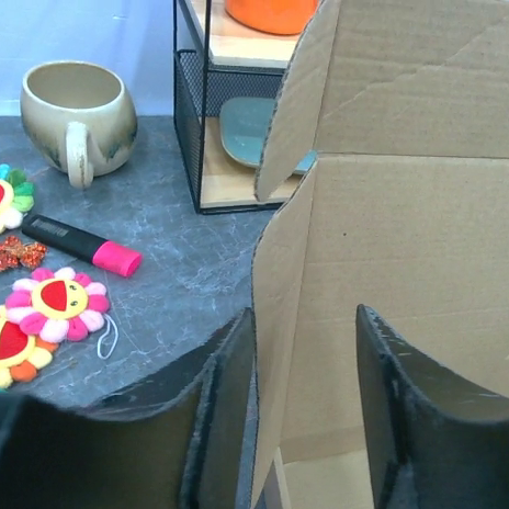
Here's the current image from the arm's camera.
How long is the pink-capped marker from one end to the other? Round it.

11 cm

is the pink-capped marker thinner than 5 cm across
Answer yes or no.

yes

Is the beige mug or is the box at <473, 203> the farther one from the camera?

the beige mug

